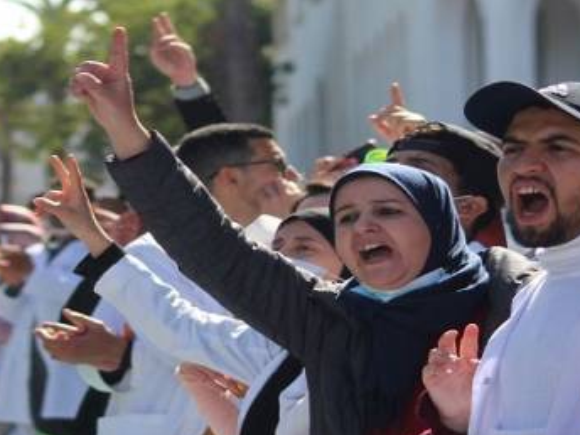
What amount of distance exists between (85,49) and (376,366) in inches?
2728

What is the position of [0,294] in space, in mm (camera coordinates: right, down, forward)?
(-1669, 443, 15050)

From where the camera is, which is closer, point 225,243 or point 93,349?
point 225,243

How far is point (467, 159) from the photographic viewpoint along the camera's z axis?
24.4ft

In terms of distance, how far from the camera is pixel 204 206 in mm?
5849

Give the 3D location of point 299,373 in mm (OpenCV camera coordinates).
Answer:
(23, 383, 6413)

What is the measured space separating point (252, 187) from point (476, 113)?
3.30 m

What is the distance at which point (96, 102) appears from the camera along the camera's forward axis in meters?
5.97

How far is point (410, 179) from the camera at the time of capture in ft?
19.3

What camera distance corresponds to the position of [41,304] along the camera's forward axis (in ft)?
45.4

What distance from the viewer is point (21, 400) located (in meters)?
14.6

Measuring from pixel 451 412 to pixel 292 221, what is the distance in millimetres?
2369

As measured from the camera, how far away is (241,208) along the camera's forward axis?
8.91m

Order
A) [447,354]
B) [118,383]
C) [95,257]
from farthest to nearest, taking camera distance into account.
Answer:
[118,383] > [95,257] > [447,354]

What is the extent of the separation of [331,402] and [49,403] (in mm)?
7038

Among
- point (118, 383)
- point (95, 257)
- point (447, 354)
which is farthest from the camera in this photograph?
point (118, 383)

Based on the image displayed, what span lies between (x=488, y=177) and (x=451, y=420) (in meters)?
2.08

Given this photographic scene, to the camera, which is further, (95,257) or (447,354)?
(95,257)

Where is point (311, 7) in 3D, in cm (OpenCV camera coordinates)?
(59, -593, 7409)

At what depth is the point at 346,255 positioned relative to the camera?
5.92 m

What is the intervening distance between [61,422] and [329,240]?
5.09 meters

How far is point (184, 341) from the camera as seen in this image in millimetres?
7283
